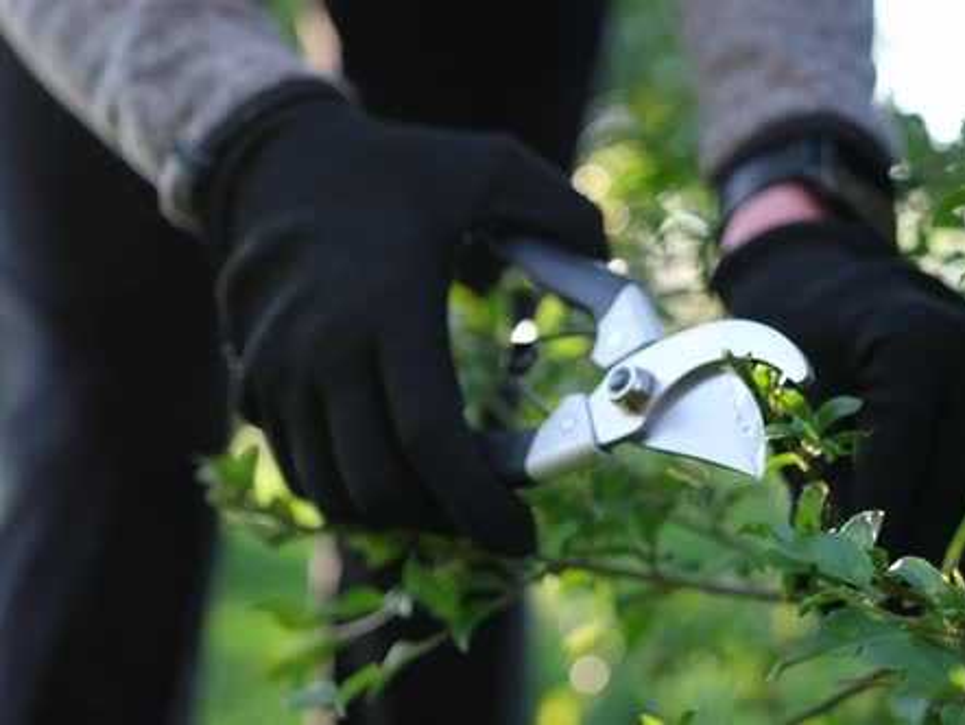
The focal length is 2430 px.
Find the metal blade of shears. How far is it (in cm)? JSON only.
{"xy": [710, 424], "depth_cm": 79.2}
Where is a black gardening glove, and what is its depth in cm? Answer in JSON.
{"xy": [372, 302], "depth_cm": 87.4}
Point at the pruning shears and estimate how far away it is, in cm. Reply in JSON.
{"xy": [642, 378], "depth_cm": 82.6}
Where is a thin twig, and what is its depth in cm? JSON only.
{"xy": [664, 579], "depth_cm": 92.1}
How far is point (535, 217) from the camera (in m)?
0.916
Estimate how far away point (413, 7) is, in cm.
126.5
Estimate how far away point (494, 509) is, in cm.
86.6
